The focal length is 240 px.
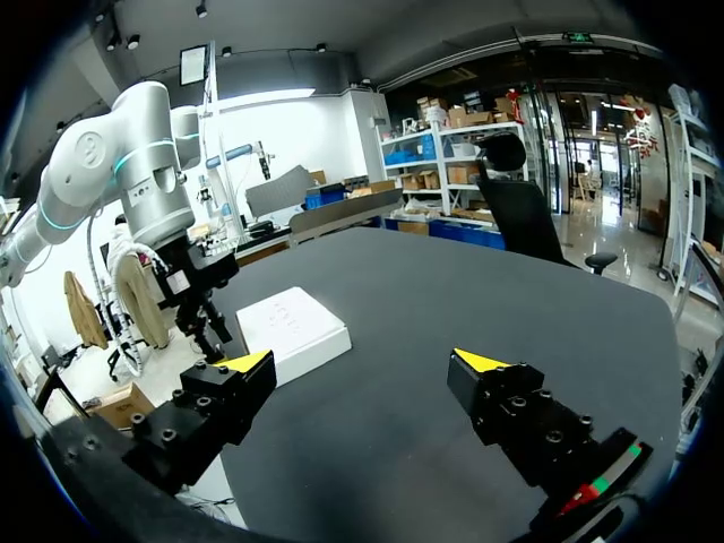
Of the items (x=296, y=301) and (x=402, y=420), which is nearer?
(x=402, y=420)

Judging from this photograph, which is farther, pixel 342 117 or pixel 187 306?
pixel 342 117

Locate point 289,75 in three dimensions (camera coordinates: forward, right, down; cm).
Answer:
(263.7, -118.3, -308.1)

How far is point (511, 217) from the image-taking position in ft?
2.715

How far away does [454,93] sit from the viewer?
319.3cm

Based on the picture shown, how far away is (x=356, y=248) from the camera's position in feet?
2.540

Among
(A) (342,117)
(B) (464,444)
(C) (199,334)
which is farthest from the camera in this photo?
(A) (342,117)

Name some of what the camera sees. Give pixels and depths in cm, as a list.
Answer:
- box (292,328): 32.5 cm

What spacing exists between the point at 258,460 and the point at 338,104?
447.8 cm

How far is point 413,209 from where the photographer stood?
336.4cm

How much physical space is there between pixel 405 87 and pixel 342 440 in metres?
4.820

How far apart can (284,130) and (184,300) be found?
3.730 metres

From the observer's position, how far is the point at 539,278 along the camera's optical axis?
386 mm

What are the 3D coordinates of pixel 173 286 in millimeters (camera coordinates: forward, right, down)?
(227, -239, 18)

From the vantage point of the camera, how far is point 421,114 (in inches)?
123.68

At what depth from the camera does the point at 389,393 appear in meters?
0.244

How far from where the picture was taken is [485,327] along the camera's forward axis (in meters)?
0.309

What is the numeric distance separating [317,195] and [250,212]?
3.929 feet
